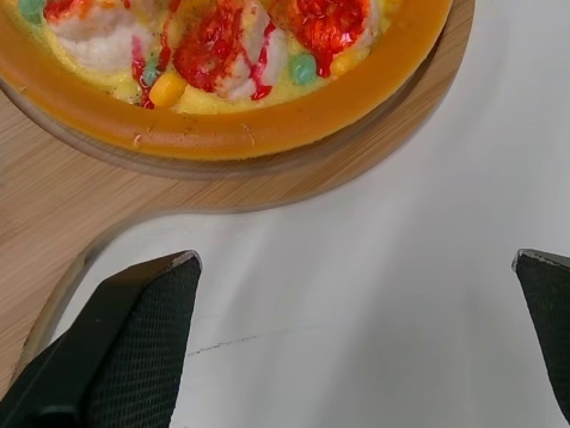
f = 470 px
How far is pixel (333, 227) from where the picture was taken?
16.2 centimetres.
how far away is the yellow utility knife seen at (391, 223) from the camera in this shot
This image doesn't seem to have a yellow utility knife in it.
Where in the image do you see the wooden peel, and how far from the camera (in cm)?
(13, 243), 15.4 centimetres
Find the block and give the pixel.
I don't see any block in this image.
